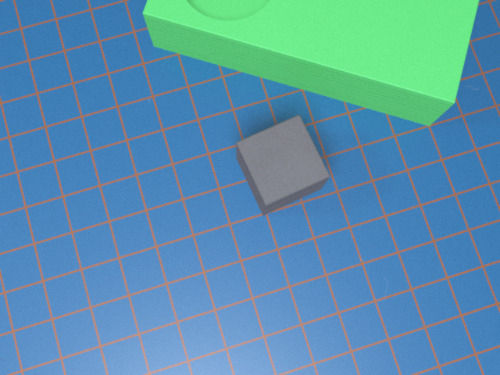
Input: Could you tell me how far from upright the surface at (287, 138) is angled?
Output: approximately 90°
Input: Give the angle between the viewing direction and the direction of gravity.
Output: approximately 11°
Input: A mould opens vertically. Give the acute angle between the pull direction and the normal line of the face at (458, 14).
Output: approximately 0°
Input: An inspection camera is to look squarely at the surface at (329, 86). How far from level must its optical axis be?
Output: approximately 0°
